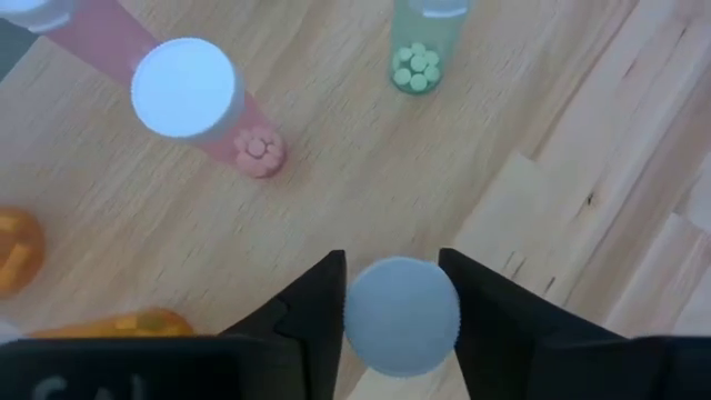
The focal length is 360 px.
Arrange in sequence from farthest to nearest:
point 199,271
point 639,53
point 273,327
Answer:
point 639,53 → point 199,271 → point 273,327

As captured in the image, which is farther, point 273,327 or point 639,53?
point 639,53

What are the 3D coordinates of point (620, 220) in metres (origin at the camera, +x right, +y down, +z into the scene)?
(0.208, 0.014, 0.284)

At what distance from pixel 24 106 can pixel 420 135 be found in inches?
6.63

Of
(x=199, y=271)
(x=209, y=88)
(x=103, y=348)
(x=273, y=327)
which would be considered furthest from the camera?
(x=199, y=271)

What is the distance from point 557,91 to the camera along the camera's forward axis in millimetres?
299

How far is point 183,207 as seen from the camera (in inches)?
5.73

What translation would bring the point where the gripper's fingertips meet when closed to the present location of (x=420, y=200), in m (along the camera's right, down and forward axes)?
(0.014, -0.020, 0.034)

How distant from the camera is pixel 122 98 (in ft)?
0.498

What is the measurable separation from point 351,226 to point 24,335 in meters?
0.136

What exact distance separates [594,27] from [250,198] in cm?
32.9

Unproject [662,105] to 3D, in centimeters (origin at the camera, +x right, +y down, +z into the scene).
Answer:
(25.1, -8.2, 29.5)

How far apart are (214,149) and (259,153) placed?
0.030 m

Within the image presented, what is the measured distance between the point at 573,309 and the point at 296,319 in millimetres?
284

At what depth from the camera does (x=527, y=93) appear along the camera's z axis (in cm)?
14.8

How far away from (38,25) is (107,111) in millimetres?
60

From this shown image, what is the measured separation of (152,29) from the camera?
155mm

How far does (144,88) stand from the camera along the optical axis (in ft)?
0.283

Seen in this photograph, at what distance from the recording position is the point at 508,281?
0.083m

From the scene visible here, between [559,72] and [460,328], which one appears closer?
[460,328]

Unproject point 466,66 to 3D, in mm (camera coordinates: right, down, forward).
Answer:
(45, -57, 150)

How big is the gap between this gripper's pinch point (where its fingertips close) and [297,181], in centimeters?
5.8

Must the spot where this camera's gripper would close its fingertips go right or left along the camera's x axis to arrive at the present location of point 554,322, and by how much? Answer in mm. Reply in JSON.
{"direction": "right", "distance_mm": 24}

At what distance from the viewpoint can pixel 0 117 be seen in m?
0.152

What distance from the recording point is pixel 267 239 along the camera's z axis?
0.143 m

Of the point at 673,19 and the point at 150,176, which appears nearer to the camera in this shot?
the point at 150,176

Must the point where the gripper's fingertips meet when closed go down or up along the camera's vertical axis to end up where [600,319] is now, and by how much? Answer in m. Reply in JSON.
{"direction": "down", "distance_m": 0.071}
